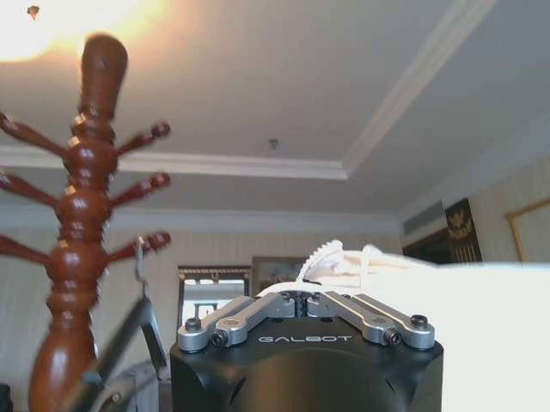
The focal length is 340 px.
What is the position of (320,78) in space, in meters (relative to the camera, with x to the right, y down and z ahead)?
(0.254, -0.778, 1.985)

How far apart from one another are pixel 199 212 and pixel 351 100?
214.6 cm

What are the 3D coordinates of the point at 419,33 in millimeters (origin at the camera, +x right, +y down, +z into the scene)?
(721, -899, 1697)

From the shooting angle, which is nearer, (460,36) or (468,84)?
(460,36)

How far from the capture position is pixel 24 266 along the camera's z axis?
3.252 m

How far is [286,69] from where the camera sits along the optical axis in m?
1.907

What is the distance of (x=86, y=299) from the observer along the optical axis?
1.674 feet

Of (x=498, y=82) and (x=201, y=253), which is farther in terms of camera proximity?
(x=201, y=253)

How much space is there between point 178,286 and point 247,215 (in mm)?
1051

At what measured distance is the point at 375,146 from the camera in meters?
2.525

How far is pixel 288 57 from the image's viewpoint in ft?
5.983

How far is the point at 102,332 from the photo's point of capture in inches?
124.98

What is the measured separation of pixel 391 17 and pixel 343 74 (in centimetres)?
41.1

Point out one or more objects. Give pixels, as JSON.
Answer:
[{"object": "slim black hanger", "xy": [122, 336]}]

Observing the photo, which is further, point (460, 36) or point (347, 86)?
point (347, 86)

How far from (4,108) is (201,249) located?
2.033 meters

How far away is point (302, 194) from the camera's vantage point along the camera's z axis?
3.363 meters

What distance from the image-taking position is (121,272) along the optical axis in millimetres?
3382
